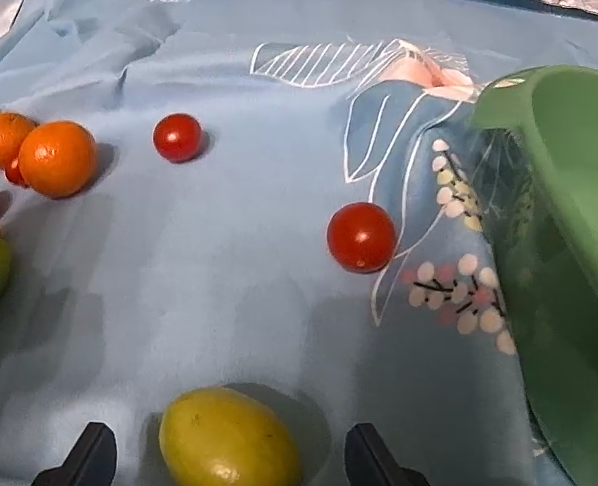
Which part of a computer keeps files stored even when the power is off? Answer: The hard drive or SSD
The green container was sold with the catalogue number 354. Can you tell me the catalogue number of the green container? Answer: The green container's catalogue number is 354.
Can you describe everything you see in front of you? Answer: A light blue cloth with a floral pattern is spread out, with small red and orange round items and a yellow-green oval fruit resting on it. A green plastic container stands on the right side. The tips of two dark gripper fingers show at the bottom edge.
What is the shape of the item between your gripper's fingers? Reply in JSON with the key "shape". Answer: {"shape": "oval"}
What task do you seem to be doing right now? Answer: I seem to be reaching to pick up a yellow-green fruit from the cloth.
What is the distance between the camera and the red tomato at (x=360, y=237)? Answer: 154 mm
